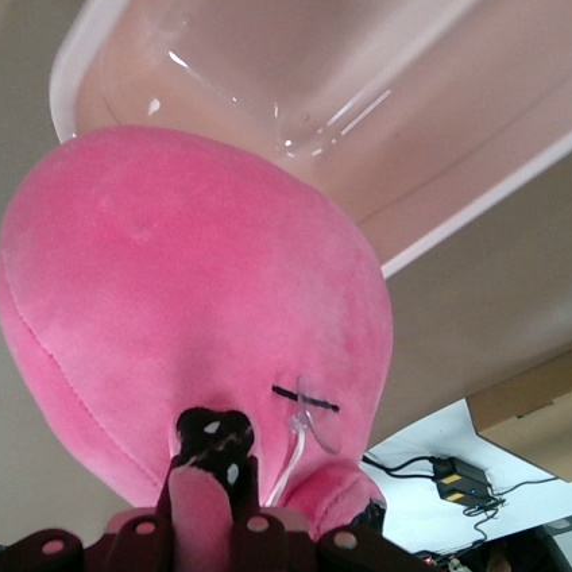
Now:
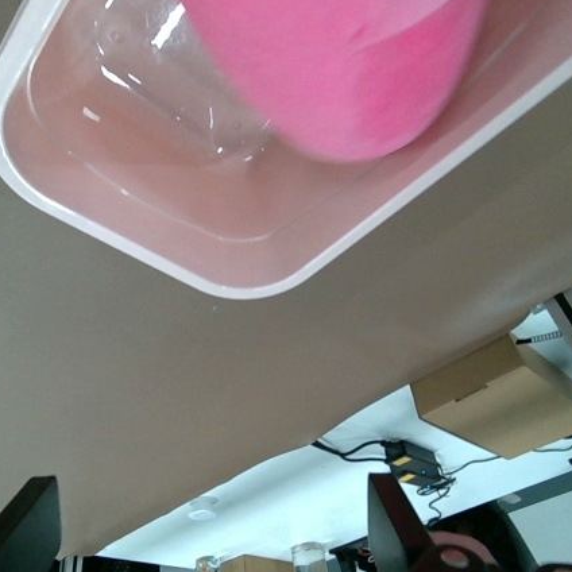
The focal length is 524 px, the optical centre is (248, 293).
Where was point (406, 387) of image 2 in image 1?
[462, 402]
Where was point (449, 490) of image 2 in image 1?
[498, 511]
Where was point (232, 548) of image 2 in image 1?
hidden
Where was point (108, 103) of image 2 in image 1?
[173, 89]
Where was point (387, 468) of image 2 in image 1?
[433, 487]
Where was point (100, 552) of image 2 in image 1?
hidden
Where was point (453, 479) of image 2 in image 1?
[503, 500]
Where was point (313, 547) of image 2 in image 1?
hidden
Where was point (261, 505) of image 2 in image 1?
hidden
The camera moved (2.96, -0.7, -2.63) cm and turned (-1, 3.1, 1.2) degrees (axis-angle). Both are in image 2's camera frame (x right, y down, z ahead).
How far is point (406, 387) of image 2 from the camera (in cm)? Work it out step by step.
Same point in image 1: (462, 402)
Lens distortion: small
Corrected for the turn = (462, 402) rotated by (1, -3.1, -1.2) degrees = (431, 386)
Parallax in x = 431 - 406 = 25 px
Pixels from centre = 431 - 248 = 183 px
Depth = (focal length * move right - pixels from centre * move ahead) / parallax = (524 * 2.96 - 183 * (-2.63)) / 25 = (1551.04 - (-481.29)) / 25 = 2032.33 / 25 = 81.3 cm
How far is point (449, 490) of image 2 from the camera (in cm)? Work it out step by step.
Same point in image 1: (498, 511)
Lens distortion: small
Corrected for the turn = (498, 511) rotated by (1, -3.1, -1.2) degrees = (467, 490)
Parallax in x = 467 - 449 = 18 px
Pixels from centre = 467 - 248 = 219 px
Depth = (focal length * move right - pixels from centre * move ahead) / parallax = (524 * 2.96 - 219 * (-2.63)) / 18 = (1551.04 - (-575.97)) / 18 = 2127.01 / 18 = 118.2 cm
